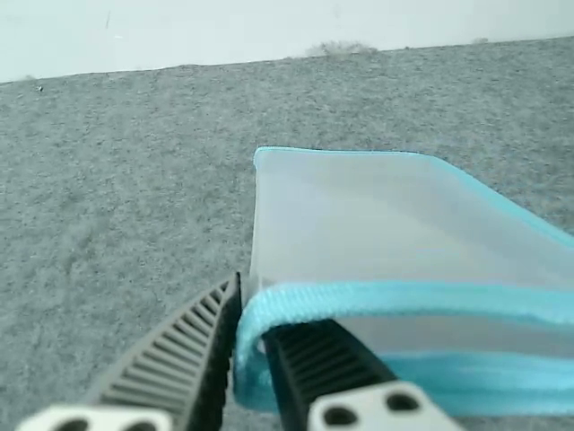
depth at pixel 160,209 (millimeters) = 287
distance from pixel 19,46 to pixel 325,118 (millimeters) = 325
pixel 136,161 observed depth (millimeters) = 327
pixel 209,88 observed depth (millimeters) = 399
